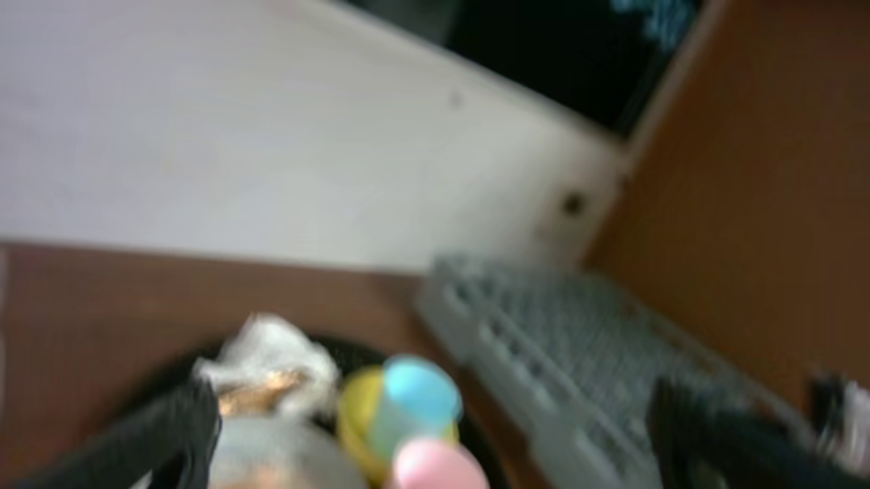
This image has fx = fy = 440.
1. Which way could the blue cup slide in the image and risk hitting the white tissue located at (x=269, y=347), right or left?
left
2. To make space for a caption beside the white tissue, away from the blue cup, should the image be padded on the right or left edge?
left
